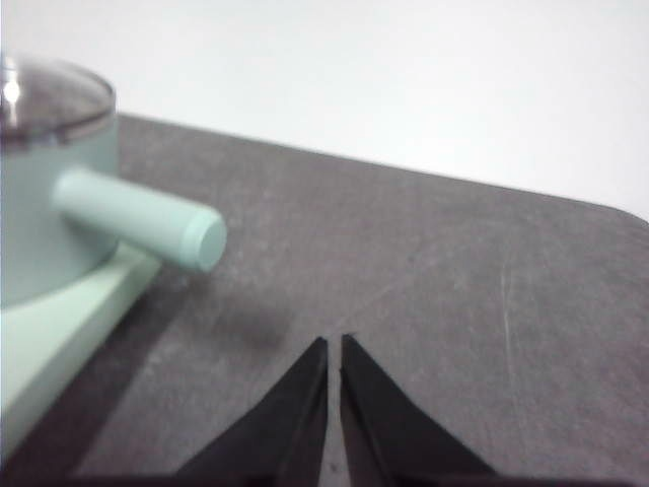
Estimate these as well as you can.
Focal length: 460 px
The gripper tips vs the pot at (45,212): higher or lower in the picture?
In the picture, the gripper tips appear lower than the pot at (45,212).

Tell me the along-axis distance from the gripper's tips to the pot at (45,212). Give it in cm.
The approach depth from the fingertips to the pot at (45,212) is about 11.3 cm.

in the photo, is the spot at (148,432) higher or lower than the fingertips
The spot at (148,432) is lower in the photo.

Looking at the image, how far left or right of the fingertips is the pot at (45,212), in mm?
With respect to the gripper tips, the lateral displacement of the pot at (45,212) is 143 mm left.

